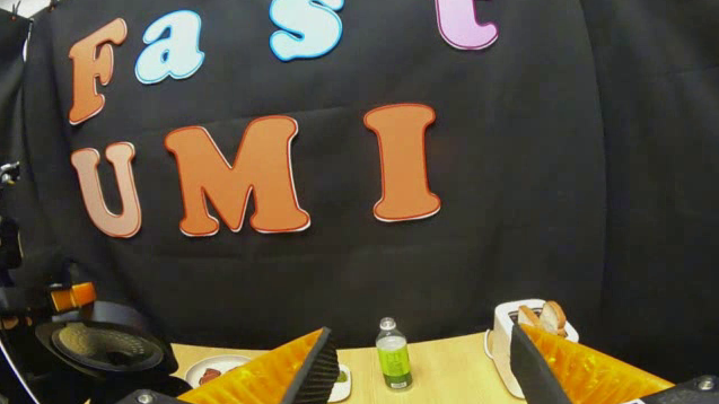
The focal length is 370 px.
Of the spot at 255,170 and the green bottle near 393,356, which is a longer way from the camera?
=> The spot at 255,170
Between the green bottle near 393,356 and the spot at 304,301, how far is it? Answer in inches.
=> Roughly 12.4 in
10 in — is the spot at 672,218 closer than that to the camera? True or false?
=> False
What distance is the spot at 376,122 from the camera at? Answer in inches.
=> Roughly 30.5 in
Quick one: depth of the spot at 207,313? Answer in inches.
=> Roughly 34.8 in
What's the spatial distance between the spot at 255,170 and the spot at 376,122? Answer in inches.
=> Roughly 11.9 in
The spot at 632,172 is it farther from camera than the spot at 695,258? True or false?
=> True
